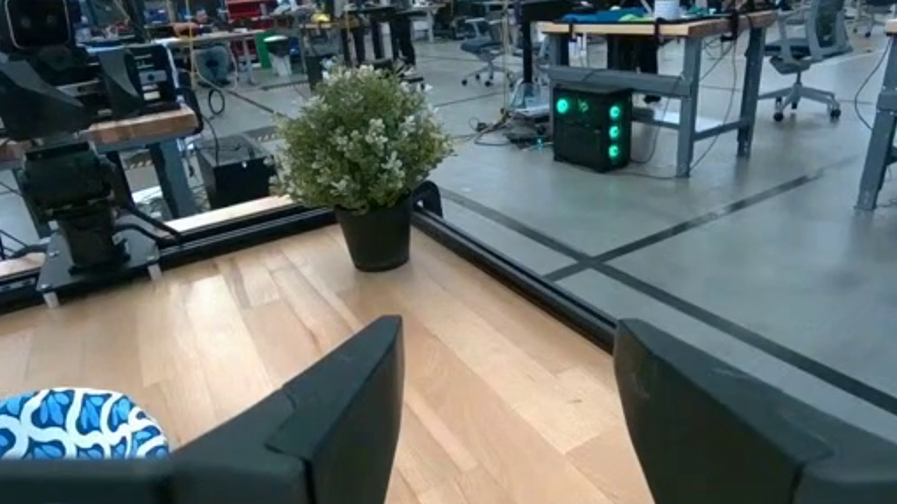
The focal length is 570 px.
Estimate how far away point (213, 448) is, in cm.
6.0
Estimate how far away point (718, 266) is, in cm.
243.5
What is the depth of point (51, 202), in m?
0.597
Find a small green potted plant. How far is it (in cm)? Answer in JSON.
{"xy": [365, 139], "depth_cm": 53.3}
